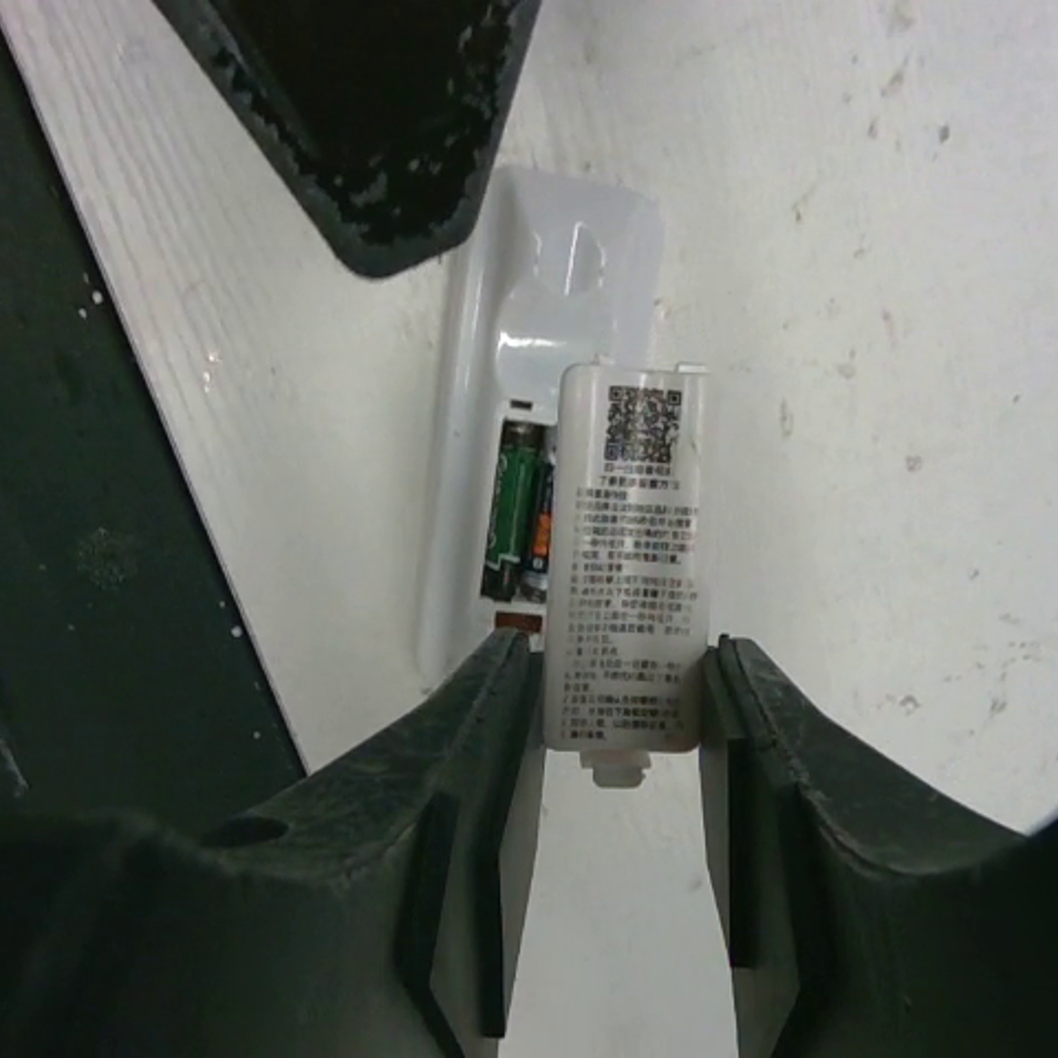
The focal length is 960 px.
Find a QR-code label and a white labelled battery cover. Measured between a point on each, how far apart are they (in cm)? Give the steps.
QR-code label: pixel (642, 408), depth ≈ 13.6 cm
White labelled battery cover: pixel (629, 600), depth ≈ 13.6 cm
Gap across the image ≈ 2.7 cm
Depth gap = 13.6 - 13.6 = 0.0 cm
Straight-line distance = sqrt(gap across the image^2 + depth gap^2) = sqrt(2.7^2 + 0.0^2) = 2.7 cm
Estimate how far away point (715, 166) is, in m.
0.254
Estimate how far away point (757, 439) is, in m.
0.273
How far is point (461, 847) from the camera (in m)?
0.073
